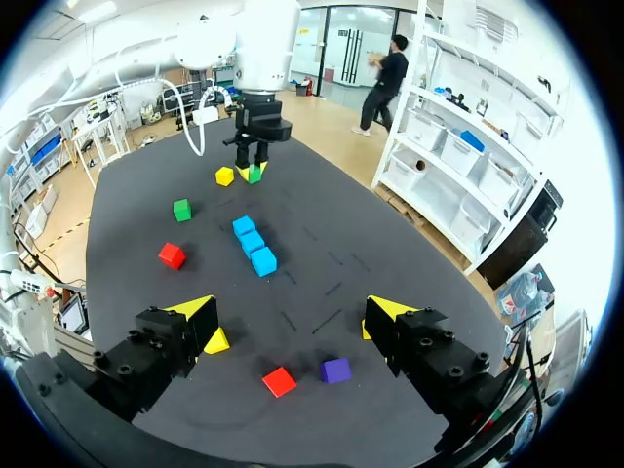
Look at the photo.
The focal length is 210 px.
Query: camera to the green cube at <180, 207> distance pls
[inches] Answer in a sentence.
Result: Seen from the camera, the green cube at <180, 207> lies at a depth of 14.0 inches.
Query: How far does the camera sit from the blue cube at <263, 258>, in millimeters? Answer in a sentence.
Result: The blue cube at <263, 258> sits 302 millimeters from the camera.
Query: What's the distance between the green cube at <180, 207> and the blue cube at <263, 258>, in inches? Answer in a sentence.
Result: The distance separating the green cube at <180, 207> and the blue cube at <263, 258> is roughly 8.1 inches.
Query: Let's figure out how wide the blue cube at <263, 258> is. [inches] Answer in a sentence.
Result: A grasp on the blue cube at <263, 258> requires a jaw opening of about 1.4 inches.
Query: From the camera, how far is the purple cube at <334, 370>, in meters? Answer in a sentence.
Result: Seen from the camera, the purple cube at <334, 370> lies at a depth of 0.202 meters.
